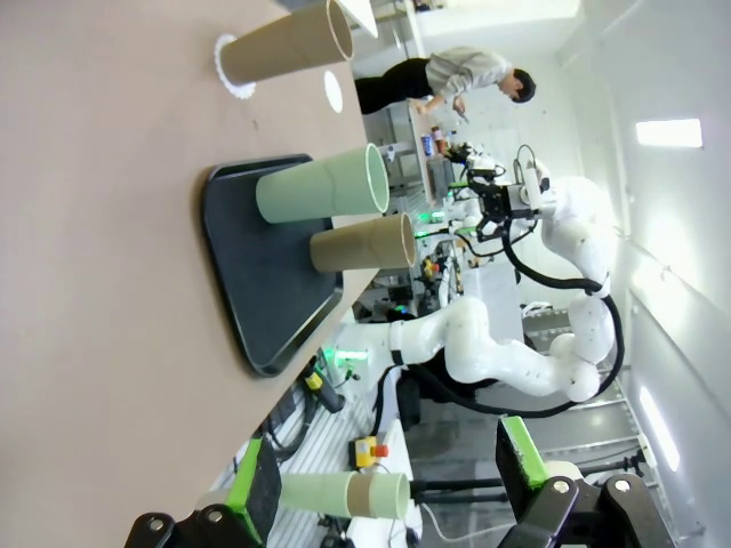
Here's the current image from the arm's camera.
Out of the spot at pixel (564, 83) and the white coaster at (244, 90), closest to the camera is the white coaster at (244, 90).
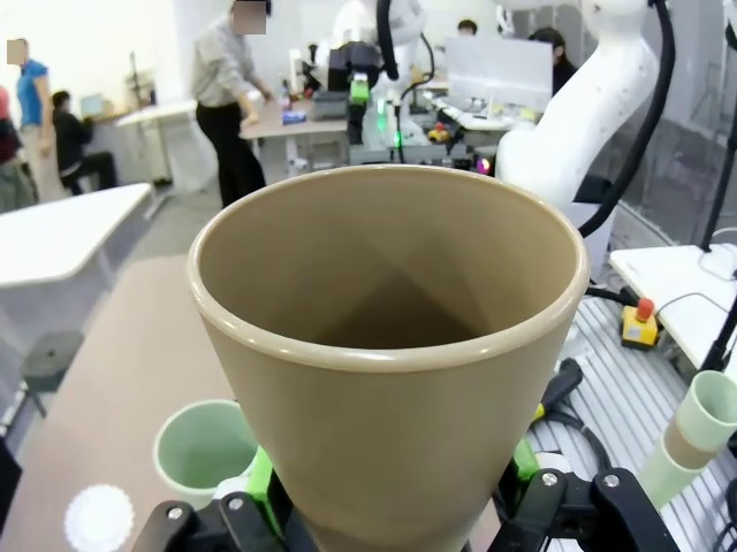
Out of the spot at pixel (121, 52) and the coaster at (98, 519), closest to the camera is the coaster at (98, 519).
